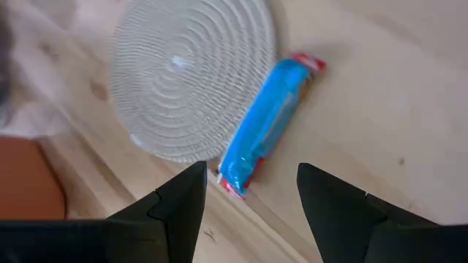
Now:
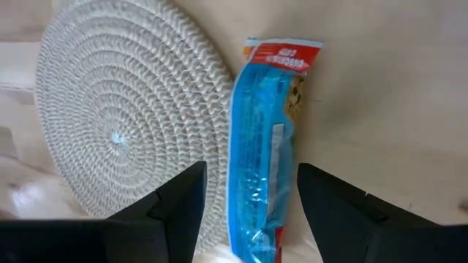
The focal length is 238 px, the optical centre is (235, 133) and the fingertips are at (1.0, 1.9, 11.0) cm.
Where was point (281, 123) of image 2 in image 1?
[293, 92]
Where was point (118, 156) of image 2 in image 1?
[170, 72]
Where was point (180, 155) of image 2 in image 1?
[217, 93]
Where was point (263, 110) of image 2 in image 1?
[288, 82]
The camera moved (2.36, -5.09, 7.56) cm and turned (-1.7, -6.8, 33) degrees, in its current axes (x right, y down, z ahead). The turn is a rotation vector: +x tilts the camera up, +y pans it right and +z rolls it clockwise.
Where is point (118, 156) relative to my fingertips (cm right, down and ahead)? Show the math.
Match in image 1: (170, 72)
Lens distortion: small
Corrected for the turn = (170, 72) rotated by (1.7, 6.8, -33) degrees = (174, 103)
Shift in x = 174 - 118 = 56 px
Pixels from centre = 174 - 235 = -61 px
Depth = (focal length * move right - pixels from centre * move ahead) / shift = (238 * 2.36 - (-61) * 7.56) / 56 = (561.68 - (-461.16)) / 56 = 1022.84 / 56 = 18.3 cm
Right of the camera = (x - centre x) * depth / focal length = (118 - 235) * 18.3 / 238 = -9.0 cm
Down from the camera = (y - centre y) * depth / focal length = (156 - 133) * 18.3 / 238 = 1.8 cm
Offset = (right, down, depth) - fingertips = (-9.0, 1.8, 18.3) - (1.0, 1.9, 11.0) = (-10.0, -0.1, 7.3) cm
Between the fingers? no
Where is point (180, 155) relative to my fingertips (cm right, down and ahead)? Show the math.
Match in image 1: (217, 93)
Lens distortion: small
Corrected for the turn = (217, 93) rotated by (1.7, 6.8, -33) degrees = (223, 95)
Shift in y = 95 - 155 = -60 px
Pixels from centre = 95 - 133 = -38 px
Depth = (focal length * move down - pixels from centre * move ahead) / shift = (238 * (-5.09) - (-38) * 7.56) / (-60) = (-1211.42 - (-287.28)) / (-60) = -924.14 / (-60) = 15.4 cm
Right of the camera = (x - centre x) * depth / focal length = (180 - 235) * 15.4 / 238 = -3.6 cm
Down from the camera = (y - centre y) * depth / focal length = (155 - 133) * 15.4 / 238 = 1.4 cm
Offset = (right, down, depth) - fingertips = (-3.6, 1.4, 15.4) - (1.0, 1.9, 11.0) = (-4.6, -0.5, 4.4) cm
Between the fingers? no
